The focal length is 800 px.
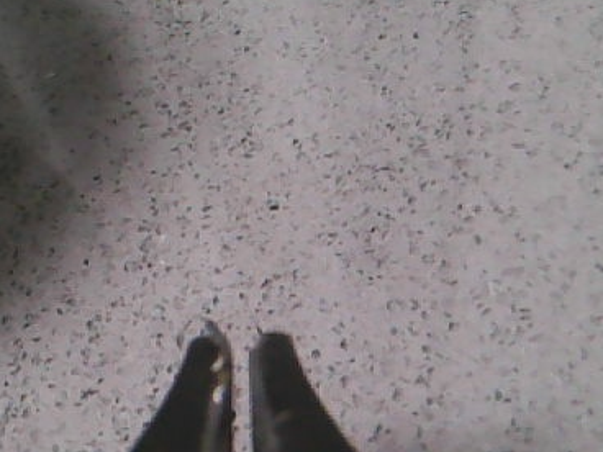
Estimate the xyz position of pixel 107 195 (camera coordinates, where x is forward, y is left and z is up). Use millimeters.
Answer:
(249, 61, 9)

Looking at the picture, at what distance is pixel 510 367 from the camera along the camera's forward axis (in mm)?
204

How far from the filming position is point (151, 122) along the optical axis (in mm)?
267

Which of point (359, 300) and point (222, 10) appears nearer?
point (359, 300)

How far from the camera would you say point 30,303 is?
0.227 m

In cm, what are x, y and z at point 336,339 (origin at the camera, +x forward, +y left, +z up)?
(21.2, -0.9, -2.9)

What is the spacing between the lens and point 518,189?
0.773ft

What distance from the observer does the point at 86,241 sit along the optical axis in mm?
239

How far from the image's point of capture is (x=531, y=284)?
21.7 centimetres

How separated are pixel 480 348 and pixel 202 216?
87 mm

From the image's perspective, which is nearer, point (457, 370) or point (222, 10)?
point (457, 370)

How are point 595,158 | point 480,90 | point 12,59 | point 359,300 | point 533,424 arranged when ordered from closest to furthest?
1. point 533,424
2. point 359,300
3. point 595,158
4. point 480,90
5. point 12,59

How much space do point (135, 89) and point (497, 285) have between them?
140 mm

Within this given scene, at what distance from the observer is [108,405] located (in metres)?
0.206

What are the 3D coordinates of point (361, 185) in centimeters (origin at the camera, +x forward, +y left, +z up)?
(24.1, -1.8, 1.2)

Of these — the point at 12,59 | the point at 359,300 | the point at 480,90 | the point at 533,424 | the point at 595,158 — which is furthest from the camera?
the point at 12,59

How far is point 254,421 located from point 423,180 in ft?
0.526

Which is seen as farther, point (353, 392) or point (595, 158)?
point (595, 158)

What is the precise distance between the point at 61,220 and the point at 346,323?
3.74 inches

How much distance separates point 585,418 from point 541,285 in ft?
0.117

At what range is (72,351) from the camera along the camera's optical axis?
0.216 m

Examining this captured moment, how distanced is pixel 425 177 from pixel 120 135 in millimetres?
101

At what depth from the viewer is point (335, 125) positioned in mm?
257
